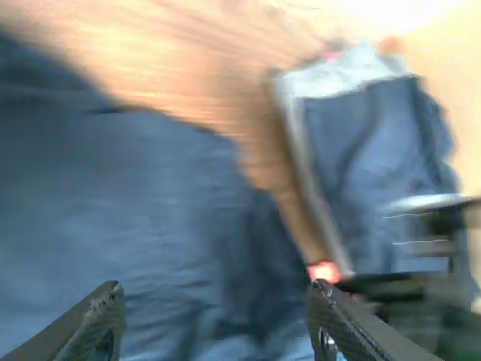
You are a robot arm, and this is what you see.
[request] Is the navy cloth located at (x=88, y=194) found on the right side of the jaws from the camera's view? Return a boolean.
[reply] false
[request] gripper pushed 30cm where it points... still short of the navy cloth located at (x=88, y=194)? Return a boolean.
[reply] false
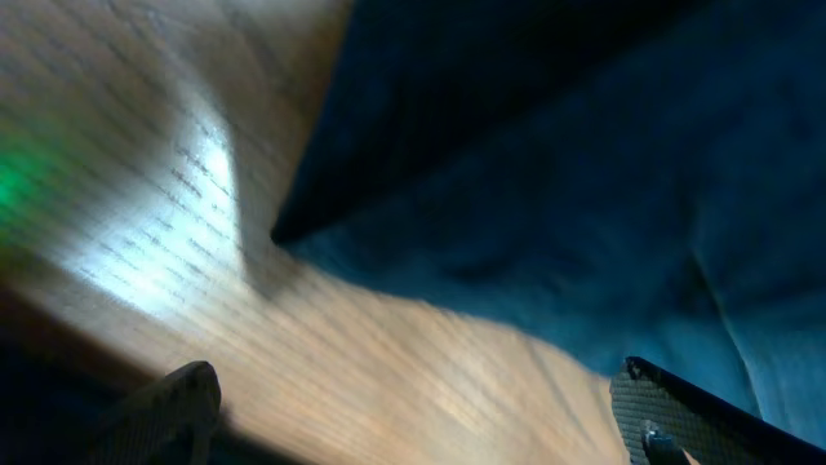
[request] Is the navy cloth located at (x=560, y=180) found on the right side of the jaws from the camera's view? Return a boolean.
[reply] true
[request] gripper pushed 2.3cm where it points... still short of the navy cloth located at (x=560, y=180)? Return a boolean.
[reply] false
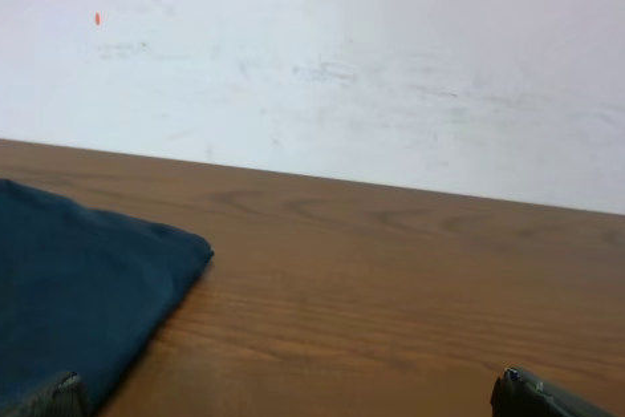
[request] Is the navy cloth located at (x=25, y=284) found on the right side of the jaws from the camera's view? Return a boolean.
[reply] false
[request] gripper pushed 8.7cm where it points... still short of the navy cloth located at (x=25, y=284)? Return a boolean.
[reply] true
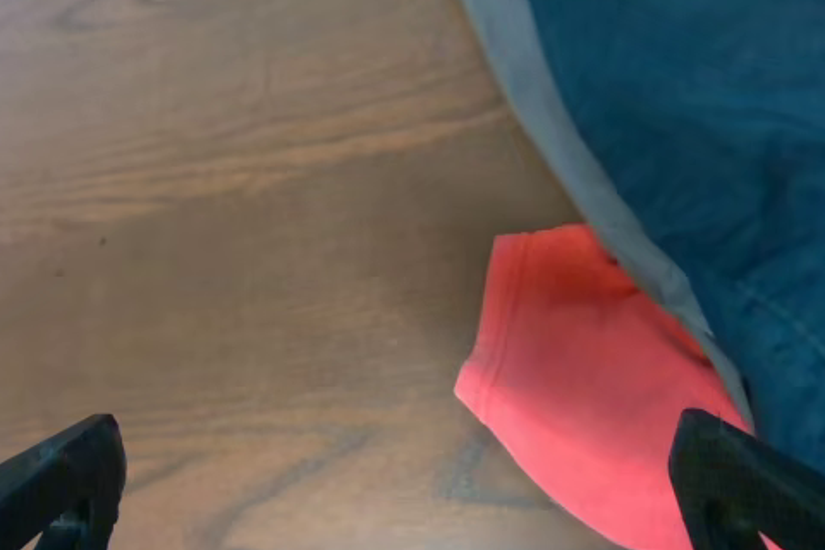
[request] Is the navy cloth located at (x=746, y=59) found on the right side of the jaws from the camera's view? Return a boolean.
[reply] true
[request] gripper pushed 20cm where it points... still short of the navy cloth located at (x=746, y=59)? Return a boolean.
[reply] true
